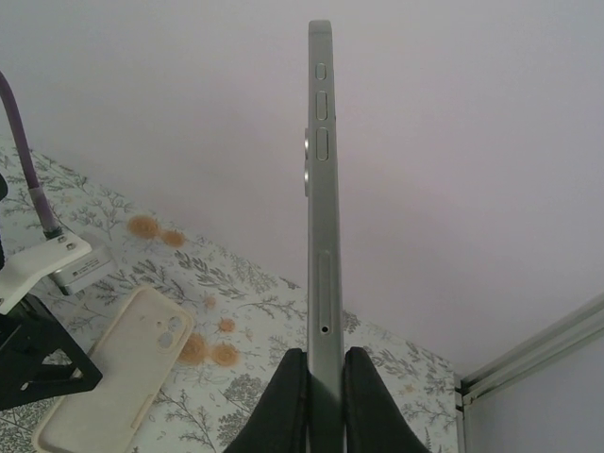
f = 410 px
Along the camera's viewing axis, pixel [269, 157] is 47.5 centimetres out.
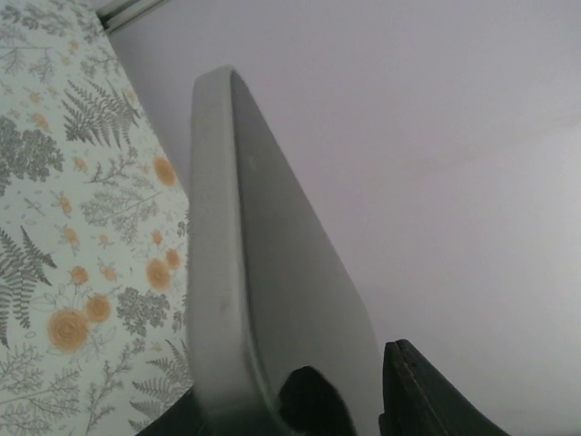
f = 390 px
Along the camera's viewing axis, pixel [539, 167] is 57.1 centimetres out.
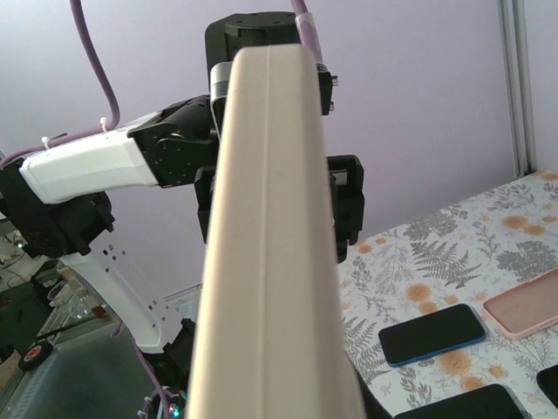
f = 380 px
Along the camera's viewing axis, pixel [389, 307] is 64.6 centimetres out.
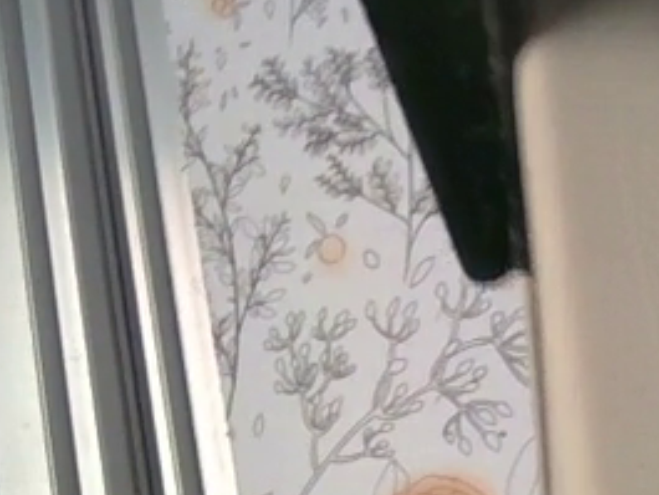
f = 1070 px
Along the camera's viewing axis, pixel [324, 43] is 35.9 centimetres out.
